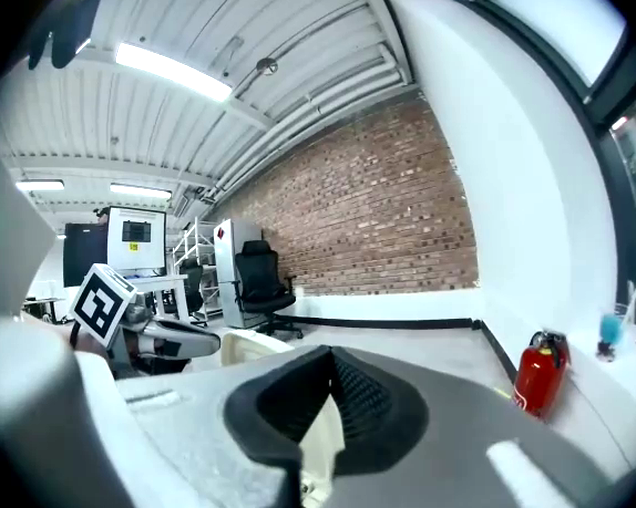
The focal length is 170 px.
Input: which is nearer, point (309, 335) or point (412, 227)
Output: point (412, 227)
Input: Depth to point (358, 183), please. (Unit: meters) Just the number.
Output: 1.76
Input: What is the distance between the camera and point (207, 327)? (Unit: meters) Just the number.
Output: 2.28
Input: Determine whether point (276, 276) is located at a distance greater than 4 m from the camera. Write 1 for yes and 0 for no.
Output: 0
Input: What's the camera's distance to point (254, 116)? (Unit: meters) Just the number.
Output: 1.85
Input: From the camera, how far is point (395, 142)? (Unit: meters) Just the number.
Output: 1.51
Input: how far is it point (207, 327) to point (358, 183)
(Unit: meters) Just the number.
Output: 2.99
